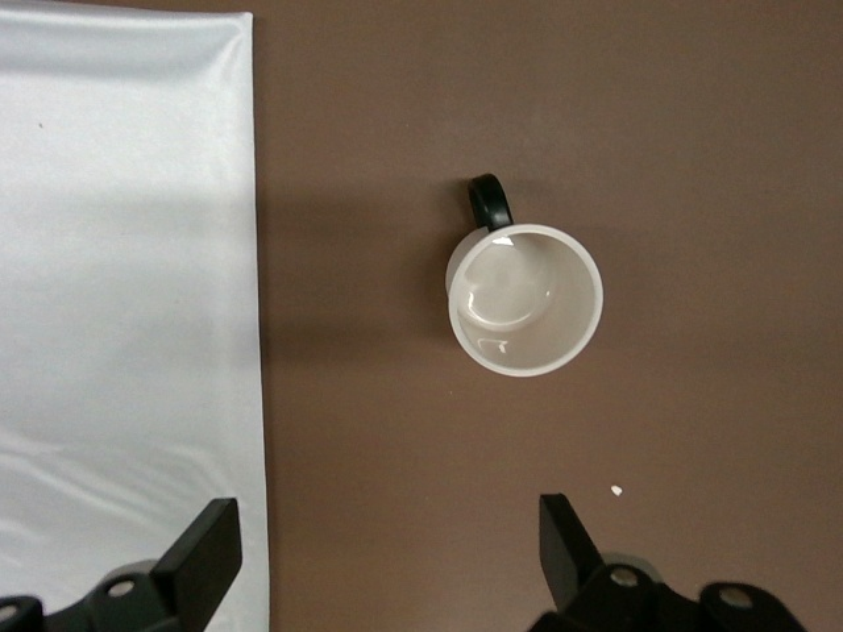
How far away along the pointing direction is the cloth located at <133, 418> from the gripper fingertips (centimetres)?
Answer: Approximately 25.2 centimetres.
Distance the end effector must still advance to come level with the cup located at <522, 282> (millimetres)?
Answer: Approx. 234 millimetres.
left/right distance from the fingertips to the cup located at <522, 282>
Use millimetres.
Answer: 87 millimetres to the right, more or less.
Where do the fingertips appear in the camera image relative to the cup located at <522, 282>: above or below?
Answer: In the camera image, the fingertips are below the cup located at <522, 282>.
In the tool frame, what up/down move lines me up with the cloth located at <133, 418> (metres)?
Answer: You'd move 0.052 metres down.
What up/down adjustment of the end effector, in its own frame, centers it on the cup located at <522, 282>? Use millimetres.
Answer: It's 60 millimetres up in the gripper's frame.
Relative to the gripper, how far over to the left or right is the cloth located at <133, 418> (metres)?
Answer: Something like 0.227 metres to the left.
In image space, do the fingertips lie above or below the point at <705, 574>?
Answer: The fingertips appear above the point at <705, 574> in the image.
